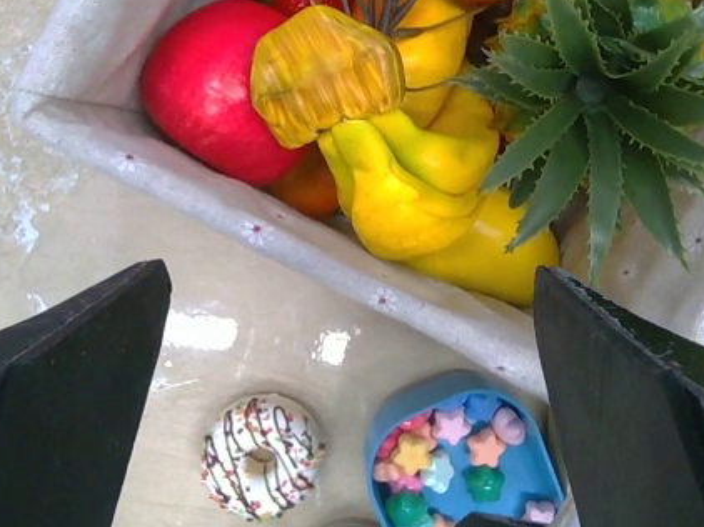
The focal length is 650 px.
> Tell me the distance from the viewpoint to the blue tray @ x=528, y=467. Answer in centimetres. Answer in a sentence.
Measured from the camera, the blue tray @ x=528, y=467 is 39.8 cm away.
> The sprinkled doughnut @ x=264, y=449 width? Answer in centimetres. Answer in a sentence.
In reality, the sprinkled doughnut @ x=264, y=449 is 6.4 cm wide.
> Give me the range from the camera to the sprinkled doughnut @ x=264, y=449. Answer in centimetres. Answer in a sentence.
The camera sees the sprinkled doughnut @ x=264, y=449 at a depth of 37.0 cm.
